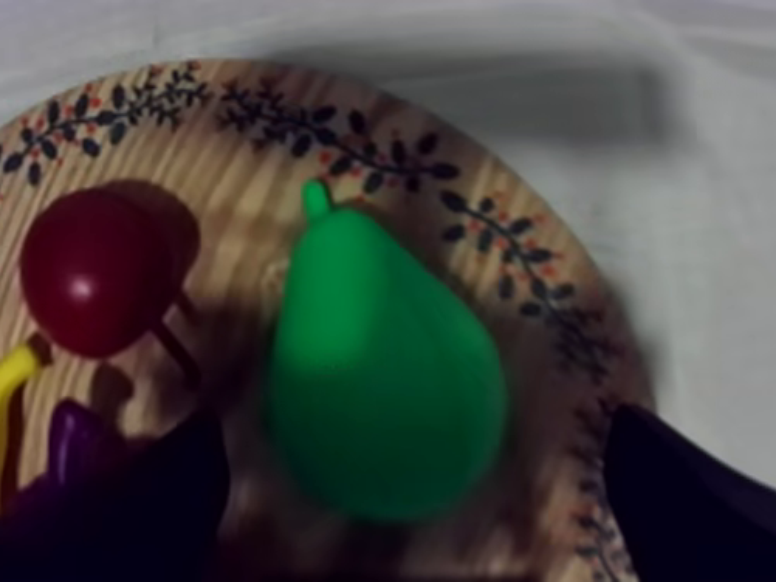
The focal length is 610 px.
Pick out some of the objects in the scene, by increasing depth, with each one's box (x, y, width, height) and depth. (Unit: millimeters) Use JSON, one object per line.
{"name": "green toy pear", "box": [266, 181, 242, 341], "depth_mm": 129}
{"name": "red toy cherry", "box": [20, 189, 177, 187], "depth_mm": 131}

